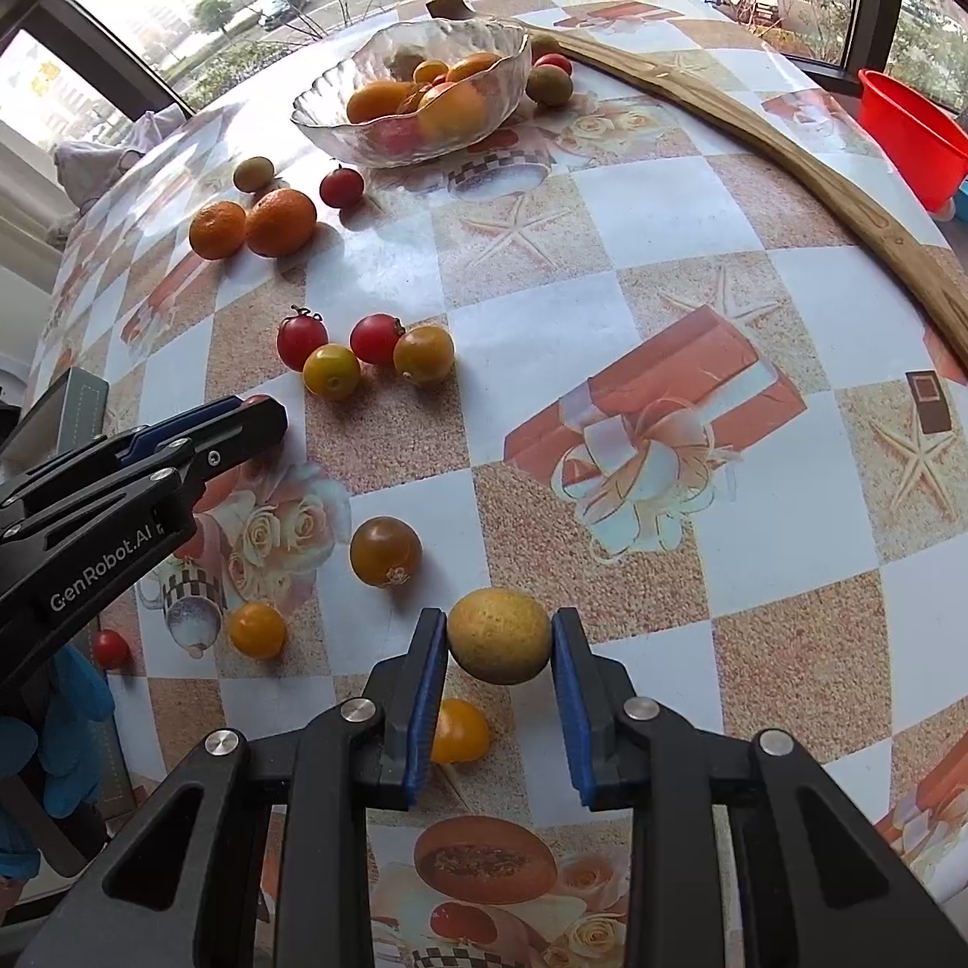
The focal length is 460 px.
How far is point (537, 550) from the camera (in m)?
0.14
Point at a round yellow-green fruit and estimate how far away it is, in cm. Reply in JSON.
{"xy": [499, 645], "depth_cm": 10.3}
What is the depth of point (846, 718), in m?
0.11
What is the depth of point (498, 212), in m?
0.17
